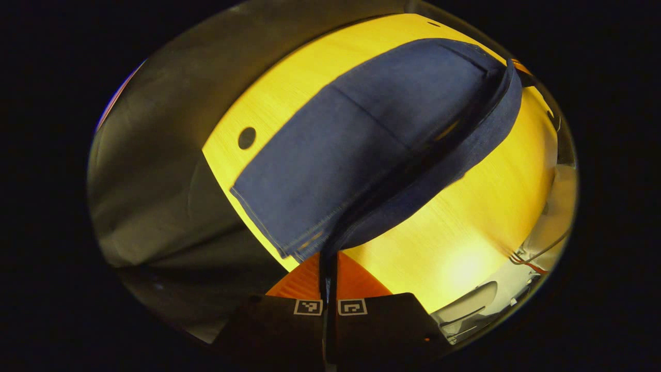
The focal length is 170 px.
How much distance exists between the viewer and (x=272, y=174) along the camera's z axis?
0.216 metres

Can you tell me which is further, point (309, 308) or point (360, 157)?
point (360, 157)

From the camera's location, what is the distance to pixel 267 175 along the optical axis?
218 mm

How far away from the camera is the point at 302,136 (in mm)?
201

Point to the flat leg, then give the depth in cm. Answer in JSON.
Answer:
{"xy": [335, 155], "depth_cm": 19.1}

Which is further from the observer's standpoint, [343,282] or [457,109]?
[457,109]

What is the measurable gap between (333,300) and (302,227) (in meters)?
0.138

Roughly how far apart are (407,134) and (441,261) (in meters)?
0.194

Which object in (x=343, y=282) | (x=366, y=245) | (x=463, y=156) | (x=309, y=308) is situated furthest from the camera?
(x=366, y=245)

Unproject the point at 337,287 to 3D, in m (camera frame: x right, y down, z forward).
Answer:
(0.005, 0.070, 0.086)

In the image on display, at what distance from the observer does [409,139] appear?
167 millimetres

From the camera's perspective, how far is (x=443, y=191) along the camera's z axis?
0.533ft

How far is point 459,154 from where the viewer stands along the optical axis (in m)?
0.138

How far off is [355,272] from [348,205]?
0.310ft

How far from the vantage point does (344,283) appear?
0.299 ft

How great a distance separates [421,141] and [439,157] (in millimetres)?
31

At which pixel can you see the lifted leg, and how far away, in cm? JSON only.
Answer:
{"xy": [465, 150], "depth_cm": 13.4}

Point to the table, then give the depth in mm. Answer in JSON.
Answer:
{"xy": [465, 217], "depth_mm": 155}

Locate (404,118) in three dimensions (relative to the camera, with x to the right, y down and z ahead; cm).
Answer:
(8.9, -9.6, 16.6)

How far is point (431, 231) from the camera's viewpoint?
0.170 metres
